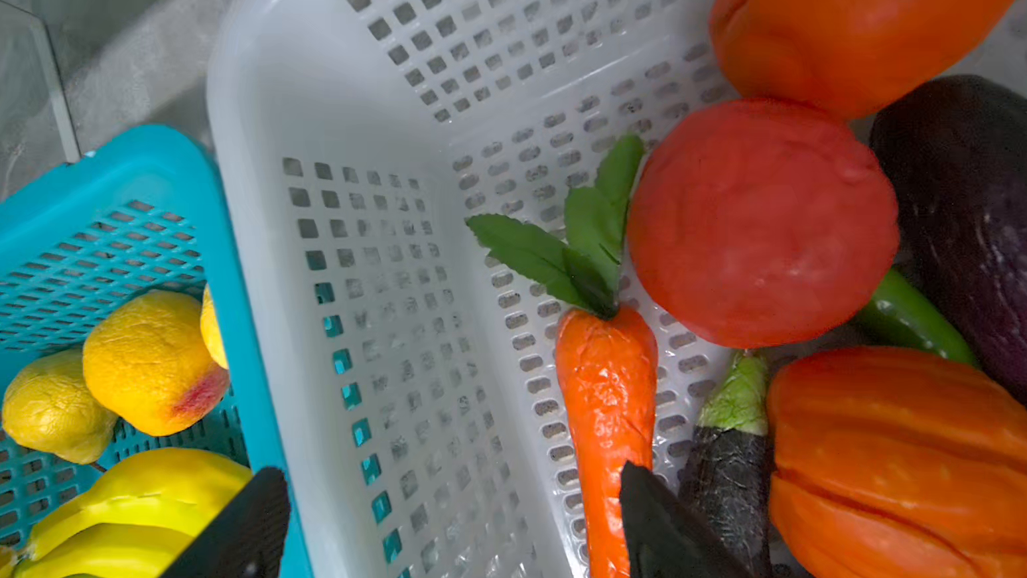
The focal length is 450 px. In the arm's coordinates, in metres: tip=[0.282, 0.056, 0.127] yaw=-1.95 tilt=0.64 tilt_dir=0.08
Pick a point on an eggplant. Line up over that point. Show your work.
Eggplant: at (968, 146)
Spot straight below the gripper: (523, 380)
Offset right in the image ≈ 0.138 m
Offset up in the image ≈ 0.078 m
Image right, in the arm's axes = (cos(yaw), sin(yaw)) = (cos(-1.95), sin(-1.95)) = (-0.370, -0.929)
Image up, in the arm's axes = (-sin(yaw), cos(yaw)) = (0.929, -0.370)
Move = offset right × image right + offset up × image up = 0.138 × (-0.370, -0.929) + 0.078 × (0.929, -0.370) = (0.021, -0.157) m
Goal = tip + move = (0.282, 0.056) + (0.021, -0.157) = (0.303, -0.101) m
Length of the move = √(0.021² + (-0.157)²) = 0.158 m
Lined up before the move (within 0.02 m)? 0.158 ≥ 0.02, so no
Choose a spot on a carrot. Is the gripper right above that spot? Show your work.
Carrot: at (605, 350)
Spot straight below the gripper: (523, 380)
Offset right in the image ≈ 0.035 m
Offset up in the image ≈ 0.019 m
Image right, in the arm's axes = (cos(yaw), sin(yaw)) = (cos(-1.95), sin(-1.95)) = (-0.370, -0.929)
Image up, in the arm's axes = (-sin(yaw), cos(yaw)) = (0.929, -0.370)
Move = offset right × image right + offset up × image up = 0.035 × (-0.370, -0.929) + 0.019 × (0.929, -0.370) = (0.005, -0.040) m
Goal = tip + move = (0.282, 0.056) + (0.005, -0.040) = (0.287, 0.016) m
Length of the move = √(0.005² + (-0.040)²) = 0.040 m
Lined up (within 0.02 m)? 0.040 ≥ 0.02, so no
